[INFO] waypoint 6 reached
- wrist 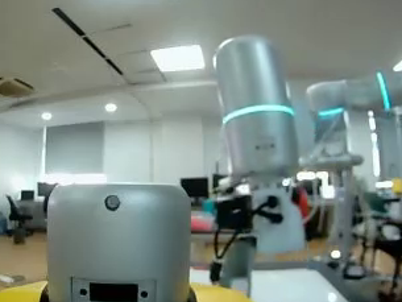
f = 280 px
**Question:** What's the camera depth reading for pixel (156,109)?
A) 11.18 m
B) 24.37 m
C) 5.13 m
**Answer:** C) 5.13 m

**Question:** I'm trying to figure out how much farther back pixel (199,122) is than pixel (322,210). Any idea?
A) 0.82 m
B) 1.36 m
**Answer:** A) 0.82 m

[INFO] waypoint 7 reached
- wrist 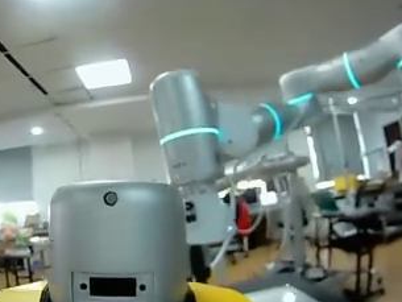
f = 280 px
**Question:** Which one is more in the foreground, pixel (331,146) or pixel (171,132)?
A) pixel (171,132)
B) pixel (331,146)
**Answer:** A) pixel (171,132)

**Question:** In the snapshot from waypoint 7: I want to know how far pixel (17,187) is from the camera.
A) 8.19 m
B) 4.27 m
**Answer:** B) 4.27 m

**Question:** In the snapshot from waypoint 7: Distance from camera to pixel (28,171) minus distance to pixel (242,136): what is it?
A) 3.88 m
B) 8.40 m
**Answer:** A) 3.88 m

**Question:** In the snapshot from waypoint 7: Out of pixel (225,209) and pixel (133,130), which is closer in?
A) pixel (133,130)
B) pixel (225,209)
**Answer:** B) pixel (225,209)

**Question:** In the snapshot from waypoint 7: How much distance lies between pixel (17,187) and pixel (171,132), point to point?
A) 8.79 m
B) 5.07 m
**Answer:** B) 5.07 m

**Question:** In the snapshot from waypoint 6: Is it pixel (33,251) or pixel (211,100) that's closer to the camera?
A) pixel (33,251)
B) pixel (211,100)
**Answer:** A) pixel (33,251)

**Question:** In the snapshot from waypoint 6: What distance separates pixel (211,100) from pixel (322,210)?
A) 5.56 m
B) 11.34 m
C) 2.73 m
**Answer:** C) 2.73 m

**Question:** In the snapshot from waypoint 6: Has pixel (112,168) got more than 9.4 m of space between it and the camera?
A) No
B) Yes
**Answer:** A) No

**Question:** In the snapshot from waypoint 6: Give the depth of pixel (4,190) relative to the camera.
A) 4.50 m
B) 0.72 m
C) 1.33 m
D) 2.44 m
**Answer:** A) 4.50 m

